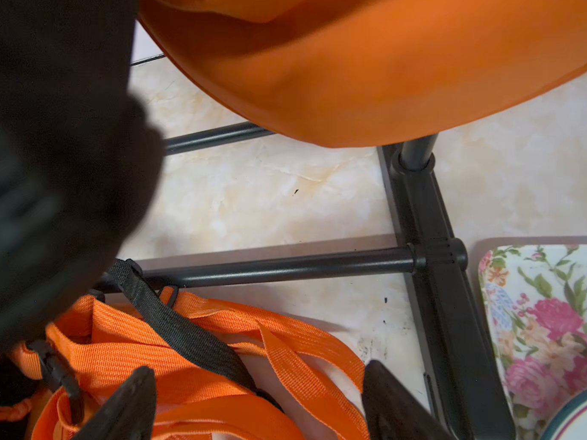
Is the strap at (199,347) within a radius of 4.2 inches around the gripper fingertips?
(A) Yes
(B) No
(B)
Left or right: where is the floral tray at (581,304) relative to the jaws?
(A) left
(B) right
(B)
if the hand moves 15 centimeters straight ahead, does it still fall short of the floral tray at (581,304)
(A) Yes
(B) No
(B)
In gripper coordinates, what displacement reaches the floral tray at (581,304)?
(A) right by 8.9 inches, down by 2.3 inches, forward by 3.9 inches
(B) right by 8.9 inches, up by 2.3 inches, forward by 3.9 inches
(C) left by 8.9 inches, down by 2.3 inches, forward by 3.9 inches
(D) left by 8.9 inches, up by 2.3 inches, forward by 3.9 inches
(A)
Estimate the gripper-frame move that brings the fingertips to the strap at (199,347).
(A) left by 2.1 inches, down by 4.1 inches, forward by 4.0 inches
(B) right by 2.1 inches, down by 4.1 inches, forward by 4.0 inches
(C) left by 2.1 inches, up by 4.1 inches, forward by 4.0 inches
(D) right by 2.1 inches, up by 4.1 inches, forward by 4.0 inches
(A)
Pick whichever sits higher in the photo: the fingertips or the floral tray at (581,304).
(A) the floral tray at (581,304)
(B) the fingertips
(A)
